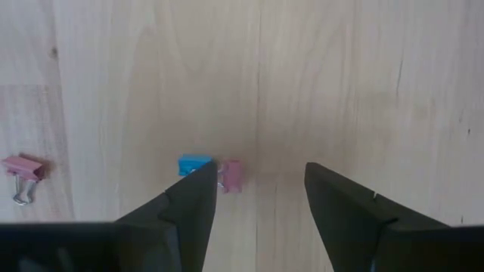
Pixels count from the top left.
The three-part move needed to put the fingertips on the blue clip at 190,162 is 0.035 metres left, 0.004 metres up and 0.008 metres forward.
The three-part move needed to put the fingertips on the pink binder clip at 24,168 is 0.113 metres left, 0.001 metres up and 0.006 metres forward.
